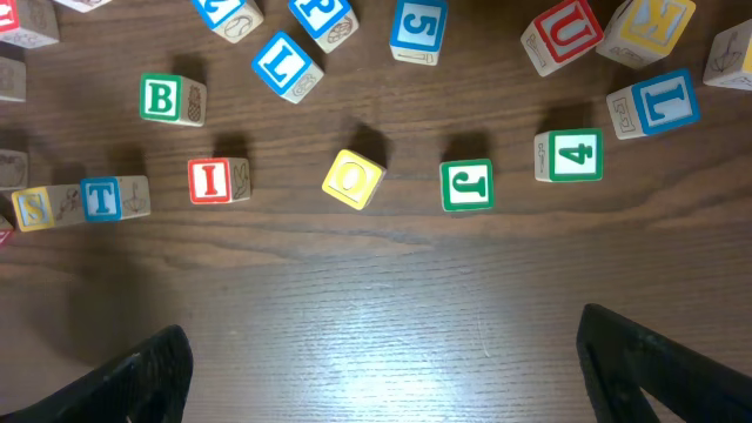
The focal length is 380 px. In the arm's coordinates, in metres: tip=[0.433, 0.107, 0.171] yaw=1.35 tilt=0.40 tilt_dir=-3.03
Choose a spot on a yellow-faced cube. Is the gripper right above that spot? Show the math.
Yellow-faced cube: at (356, 174)
Going straight down, the gripper lands at: (407, 246)
Gap right in the picture ≈ -0.030 m
Gap up in the picture ≈ 0.049 m
Picture right, in the arm's axes = (cos(yaw), sin(yaw)) = (cos(1.35), sin(1.35)) = (0.219, 0.976)
Picture up, in the arm's axes = (-sin(yaw), cos(yaw)) = (-0.976, 0.219)
Move = gap right × picture right + gap up × picture up = -0.030 × (0.219, 0.976) + 0.049 × (-0.976, 0.219) = (-0.054, -0.019) m
New position = tip + move = (0.433, 0.107) + (-0.054, -0.019) = (0.379, 0.088) m
Length of the move = √((-0.054)² + (-0.019)²) = 0.057 m
Lined up (within 0.02 m)? 0.057 ≥ 0.02, so no
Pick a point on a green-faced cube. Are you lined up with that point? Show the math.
Green-faced cube: at (568, 148)
Going straight down, the gripper lands at: (407, 246)
Gap right in the picture ≈ 0.095 m
Gap up in the picture ≈ 0.064 m
Picture right, in the arm's axes = (cos(yaw), sin(yaw)) = (cos(1.35), sin(1.35)) = (0.219, 0.976)
Picture up, in the arm's axes = (-sin(yaw), cos(yaw)) = (-0.976, 0.219)
Move = gap right × picture right + gap up × picture up = 0.095 × (0.219, 0.976) + 0.064 × (-0.976, 0.219) = (-0.042, 0.107) m
New position = tip + move = (0.433, 0.107) + (-0.042, 0.107) = (0.391, 0.214) m
Length of the move = √((-0.042)² + 0.107²) = 0.115 m
Lined up (within 0.02 m)? 0.115 ≥ 0.02, so no
